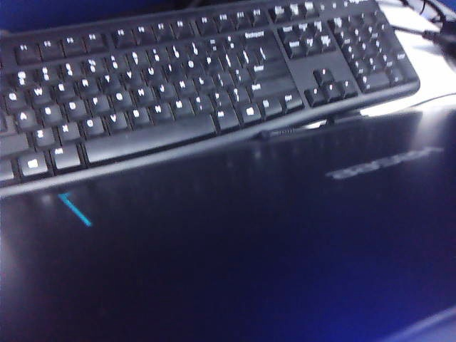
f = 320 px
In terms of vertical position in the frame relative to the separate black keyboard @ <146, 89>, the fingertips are further down.
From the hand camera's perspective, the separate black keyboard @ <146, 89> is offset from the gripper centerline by 0.2 cm up.
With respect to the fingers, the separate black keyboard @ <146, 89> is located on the left.
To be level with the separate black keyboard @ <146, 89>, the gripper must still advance 23.0 cm.
